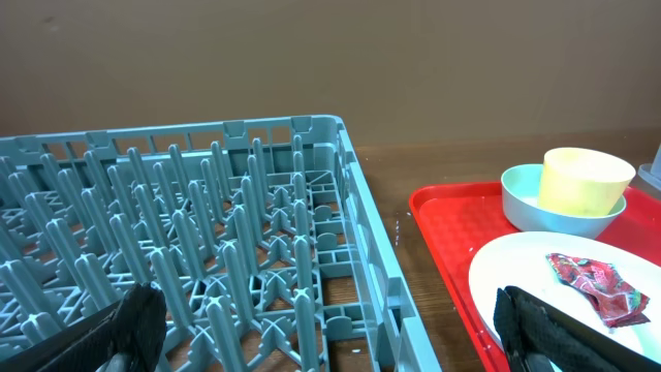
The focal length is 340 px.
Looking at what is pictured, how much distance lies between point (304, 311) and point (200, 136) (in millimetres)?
359

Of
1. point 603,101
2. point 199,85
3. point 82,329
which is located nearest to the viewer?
point 82,329

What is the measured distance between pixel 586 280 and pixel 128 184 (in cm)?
52.3

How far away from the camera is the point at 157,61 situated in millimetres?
529

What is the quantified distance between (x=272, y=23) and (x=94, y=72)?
11.66 inches

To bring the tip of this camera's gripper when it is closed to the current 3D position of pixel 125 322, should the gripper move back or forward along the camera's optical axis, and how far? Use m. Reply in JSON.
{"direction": "back", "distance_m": 0.018}

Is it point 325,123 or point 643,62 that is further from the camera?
point 643,62

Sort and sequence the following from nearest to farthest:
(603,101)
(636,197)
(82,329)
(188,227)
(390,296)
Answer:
(82,329) → (390,296) → (188,227) → (636,197) → (603,101)

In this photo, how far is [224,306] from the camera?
0.647 feet

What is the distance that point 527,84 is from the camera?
1.934ft

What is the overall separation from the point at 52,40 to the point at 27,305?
17.87 inches

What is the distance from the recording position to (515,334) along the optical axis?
86 millimetres

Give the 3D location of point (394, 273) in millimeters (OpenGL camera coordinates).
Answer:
(36, -49, -192)

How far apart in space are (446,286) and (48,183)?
52.7cm

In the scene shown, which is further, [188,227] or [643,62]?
[643,62]

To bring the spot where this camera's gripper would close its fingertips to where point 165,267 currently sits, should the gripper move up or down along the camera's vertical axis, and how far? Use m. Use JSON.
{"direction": "down", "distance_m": 0.024}

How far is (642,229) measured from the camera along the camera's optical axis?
377 mm

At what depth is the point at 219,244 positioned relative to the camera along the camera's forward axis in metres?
0.369

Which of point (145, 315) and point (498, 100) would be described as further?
point (498, 100)

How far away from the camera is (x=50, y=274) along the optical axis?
340 millimetres

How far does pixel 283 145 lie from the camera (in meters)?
0.482

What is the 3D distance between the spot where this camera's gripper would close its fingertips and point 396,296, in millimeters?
107

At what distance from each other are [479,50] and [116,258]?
0.598 meters

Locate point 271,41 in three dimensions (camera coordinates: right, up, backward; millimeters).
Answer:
(-94, 229, -526)

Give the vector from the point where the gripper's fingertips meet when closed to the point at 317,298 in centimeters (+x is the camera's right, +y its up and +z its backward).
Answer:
(-1.1, -6.6, -20.5)

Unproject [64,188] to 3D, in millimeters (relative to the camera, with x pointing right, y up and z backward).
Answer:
(-323, -2, -401)

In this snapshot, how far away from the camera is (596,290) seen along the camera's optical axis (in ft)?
0.932
